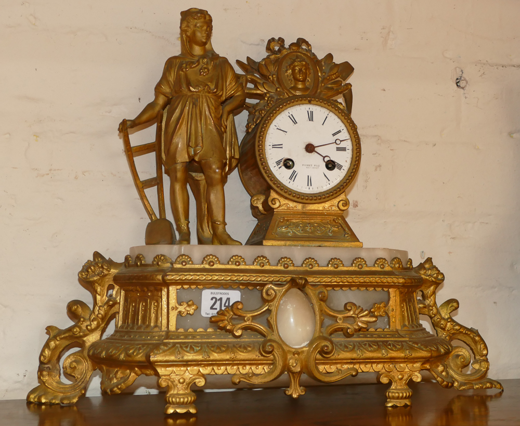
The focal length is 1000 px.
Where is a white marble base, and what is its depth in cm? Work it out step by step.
Pixel: (269, 253)
Opposite edges: (130, 250), (406, 255)
Size in pixels = sqrt((406 - 130)**2 + (255 - 250)**2) = 276 px
Actual size ~ 25.8 cm
Distance from the camera = focal length * actual size / size in pixels = 1000 * 25.8 / 276 = 93.5 cm
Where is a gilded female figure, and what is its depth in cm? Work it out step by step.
Pixel: (198, 123)
Opposite edges: (194, 8), (212, 243)
Size in pixels = sqrt((212 - 194)**2 + (243 - 8)**2) = 236 px
Actual size ~ 23.3 cm
Distance from the camera = focal length * actual size / size in pixels = 1000 * 23.3 / 236 = 98.7 cm
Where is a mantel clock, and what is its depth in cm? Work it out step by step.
Pixel: (256, 278)
Opposite edges: (158, 85), (387, 405)
Size in pixels = sqrt((387 - 158)**2 + (405 - 85)**2) = 393 px
Actual size ~ 37.2 cm
Distance from the camera = focal length * actual size / size in pixels = 1000 * 37.2 / 393 = 94.7 cm
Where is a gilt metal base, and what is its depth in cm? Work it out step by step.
Pixel: (252, 332)
Opposite edges: (49, 332), (471, 328)
Size in pixels = sqrt((471 - 49)**2 + (332 - 328)**2) = 422 px
Actual size ~ 38.8 cm
Distance from the camera = focal length * actual size / size in pixels = 1000 * 38.8 / 422 = 91.9 cm
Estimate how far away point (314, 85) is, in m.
1.019
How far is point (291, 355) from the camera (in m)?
0.898
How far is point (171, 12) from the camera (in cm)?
106.6
